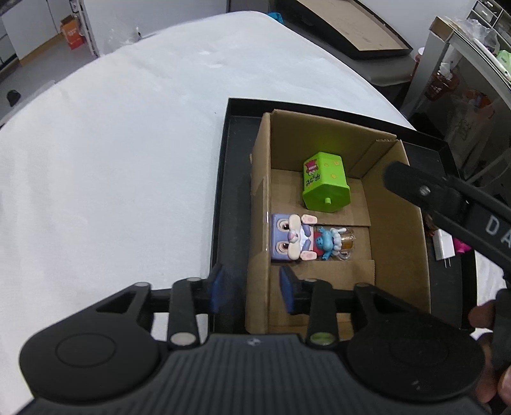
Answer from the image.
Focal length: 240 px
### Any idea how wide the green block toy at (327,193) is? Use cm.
Edge to edge, the green block toy at (327,193) spans 4.6 centimeters.

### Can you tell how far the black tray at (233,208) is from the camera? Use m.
The black tray at (233,208) is at a depth of 0.273 meters.

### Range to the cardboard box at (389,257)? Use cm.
From the lens, the cardboard box at (389,257) is about 22.5 centimeters away.

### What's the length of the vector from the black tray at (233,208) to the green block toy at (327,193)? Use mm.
A straight line from the black tray at (233,208) to the green block toy at (327,193) would be 107 millimeters long.

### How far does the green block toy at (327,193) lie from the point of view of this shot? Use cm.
The green block toy at (327,193) has a depth from the camera of 24.0 centimeters.

